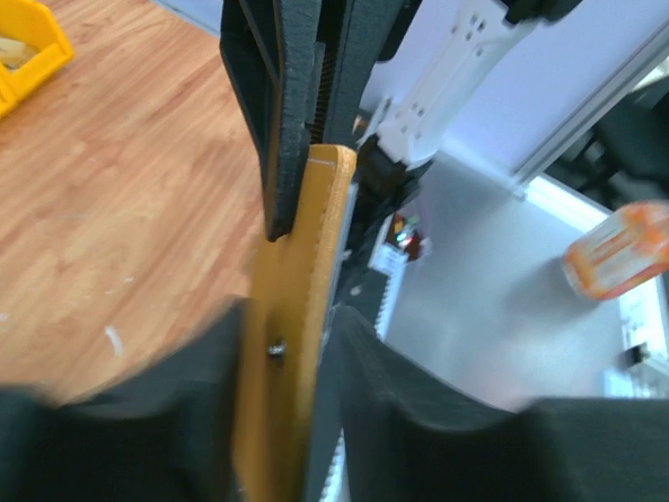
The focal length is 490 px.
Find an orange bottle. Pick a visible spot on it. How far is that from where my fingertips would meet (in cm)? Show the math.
Where the fingertips would meet: at (283, 305), depth: about 14.9 cm
Orange bottle: at (637, 244), depth: about 68.1 cm
Ahead = object depth - fingertip depth = 68.1 - 14.9 = 53.2 cm
Right of the fingertips: about 49.8 cm
Down from the fingertips: about -1.8 cm
Straight-line distance = sqrt(ahead^2 + right^2 + down^2) = sqrt(53.2^2 + 49.8^2 + (-1.8)^2) = 72.9 cm
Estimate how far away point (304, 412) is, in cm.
9.7
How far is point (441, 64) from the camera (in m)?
0.49
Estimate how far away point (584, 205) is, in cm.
92.9
